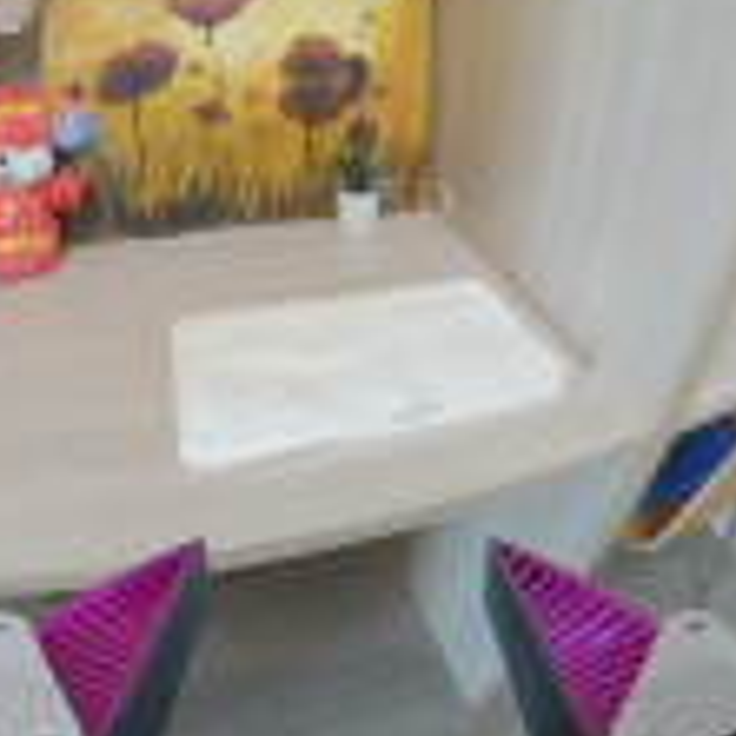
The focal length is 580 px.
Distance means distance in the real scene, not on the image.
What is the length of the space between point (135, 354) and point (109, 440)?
109 millimetres

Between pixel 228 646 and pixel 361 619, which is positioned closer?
pixel 228 646

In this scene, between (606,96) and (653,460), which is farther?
(653,460)

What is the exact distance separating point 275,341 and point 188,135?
1.000ft

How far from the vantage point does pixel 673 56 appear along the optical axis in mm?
352

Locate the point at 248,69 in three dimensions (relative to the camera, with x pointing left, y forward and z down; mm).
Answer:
(141, 622, -357)

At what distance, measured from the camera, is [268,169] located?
68.9cm

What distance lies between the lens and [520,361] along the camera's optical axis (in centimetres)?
51.3

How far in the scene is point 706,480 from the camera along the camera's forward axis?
2.907 ft

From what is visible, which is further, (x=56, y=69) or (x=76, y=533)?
(x=56, y=69)

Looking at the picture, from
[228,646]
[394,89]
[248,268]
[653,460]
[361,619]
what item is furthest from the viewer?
[361,619]

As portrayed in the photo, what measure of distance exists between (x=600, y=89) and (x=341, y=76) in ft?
1.15

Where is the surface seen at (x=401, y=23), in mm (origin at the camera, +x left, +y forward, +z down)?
(-47, 649, -439)

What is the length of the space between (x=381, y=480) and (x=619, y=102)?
1.199 feet

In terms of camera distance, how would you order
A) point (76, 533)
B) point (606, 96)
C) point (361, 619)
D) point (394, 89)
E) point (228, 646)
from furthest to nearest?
point (361, 619)
point (228, 646)
point (394, 89)
point (606, 96)
point (76, 533)

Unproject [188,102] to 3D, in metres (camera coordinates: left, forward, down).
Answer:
(0.212, 0.617, -0.314)

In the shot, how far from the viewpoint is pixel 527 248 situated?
60.3 centimetres

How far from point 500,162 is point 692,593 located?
106.4 cm

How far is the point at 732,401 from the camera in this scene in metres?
0.53

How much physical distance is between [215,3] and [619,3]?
17.93 inches

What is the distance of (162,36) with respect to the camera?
56.8 centimetres

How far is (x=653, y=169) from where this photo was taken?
40.9cm

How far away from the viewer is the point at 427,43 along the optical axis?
674 mm
